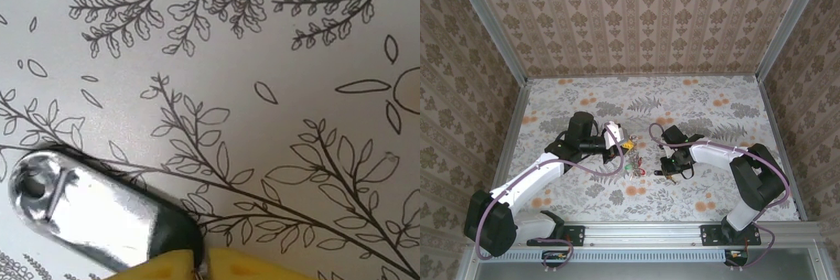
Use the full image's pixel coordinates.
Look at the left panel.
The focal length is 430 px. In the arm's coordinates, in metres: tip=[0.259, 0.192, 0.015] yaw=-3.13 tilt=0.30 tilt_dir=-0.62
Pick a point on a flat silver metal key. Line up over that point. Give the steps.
Flat silver metal key: pixel (88, 213)
Going straight down, the gripper lands at: (207, 253)
Offset right in the image: about -0.028 m
Offset up in the image: about 0.007 m
Image right, in the arm's axes = (cos(yaw), sin(yaw)) = (cos(-3.13), sin(-3.13)) = (-1.000, -0.012)
Image up, in the arm's axes = (-sin(yaw), cos(yaw)) = (0.012, -1.000)
Move = offset right * image right + offset up * image up = -0.028 * (-1.000, -0.012) + 0.007 * (0.012, -1.000) = (0.028, -0.007) m
Goal = tip + move = (0.259, 0.192) + (0.028, -0.007) = (0.287, 0.185) m
Distance to move = sqrt(0.028^2 + (-0.007)^2) = 0.029 m
Lined up before the move (within 0.02 m)? 0.029 >= 0.02, so no
